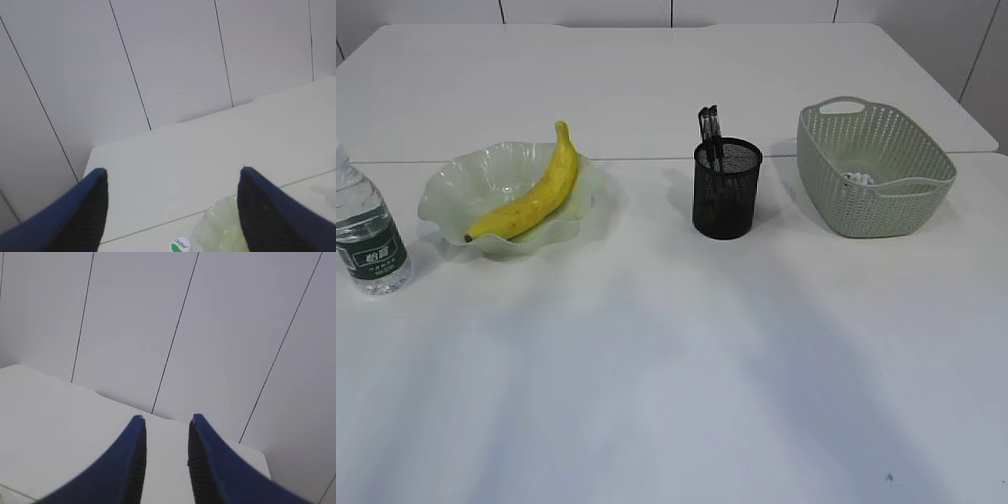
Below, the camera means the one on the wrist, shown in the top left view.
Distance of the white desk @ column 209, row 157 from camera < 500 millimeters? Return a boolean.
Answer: False
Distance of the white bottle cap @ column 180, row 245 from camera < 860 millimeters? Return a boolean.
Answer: True
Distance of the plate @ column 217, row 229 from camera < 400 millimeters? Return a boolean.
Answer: False
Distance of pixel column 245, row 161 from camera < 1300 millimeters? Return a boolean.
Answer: True
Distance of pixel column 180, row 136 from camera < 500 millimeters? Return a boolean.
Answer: False
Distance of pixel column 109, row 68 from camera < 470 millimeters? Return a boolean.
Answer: False
